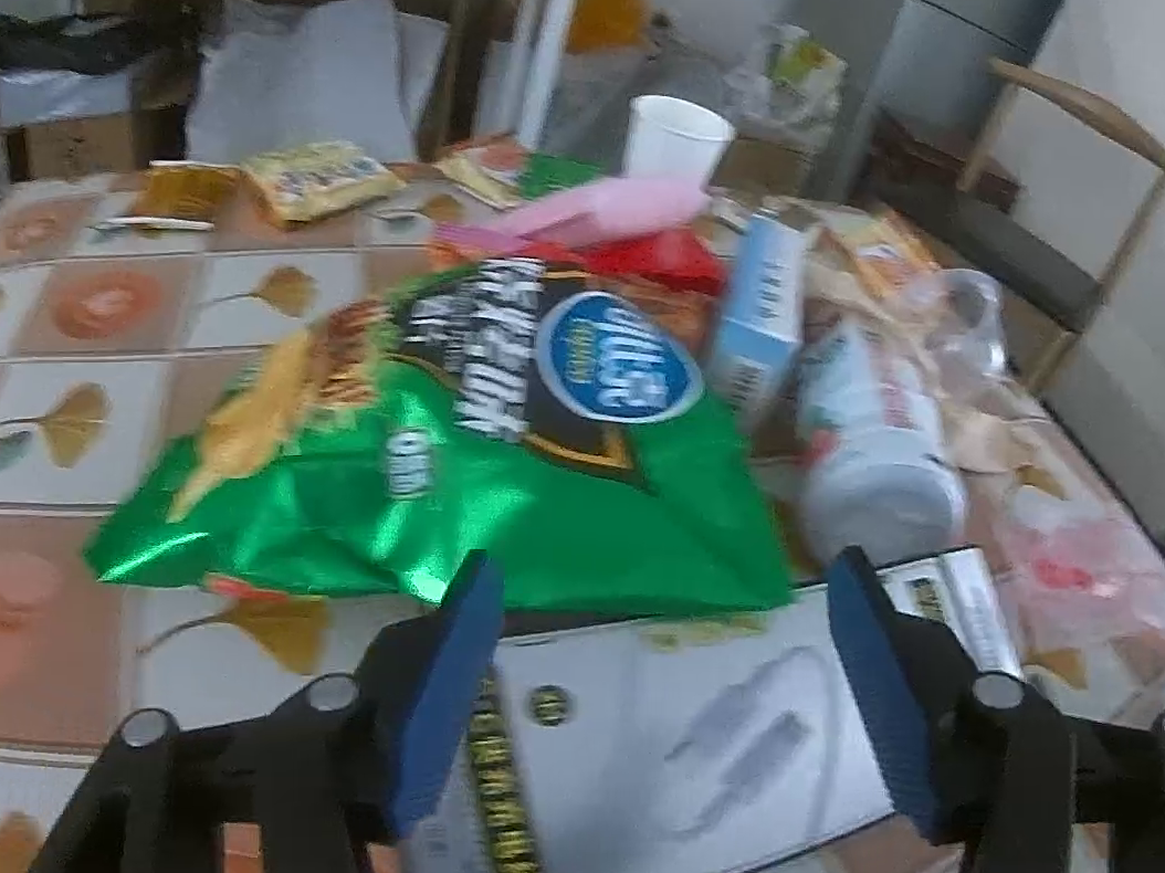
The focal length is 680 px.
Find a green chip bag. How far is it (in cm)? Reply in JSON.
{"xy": [444, 444], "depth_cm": 18.4}
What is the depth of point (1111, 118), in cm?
98.1
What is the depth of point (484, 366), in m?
0.20
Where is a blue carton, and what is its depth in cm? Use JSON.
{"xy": [759, 323], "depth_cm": 26.6}
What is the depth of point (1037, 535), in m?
0.32
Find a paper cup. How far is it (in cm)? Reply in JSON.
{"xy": [677, 135], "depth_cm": 43.1}
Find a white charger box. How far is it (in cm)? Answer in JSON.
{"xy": [688, 732], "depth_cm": 15.9}
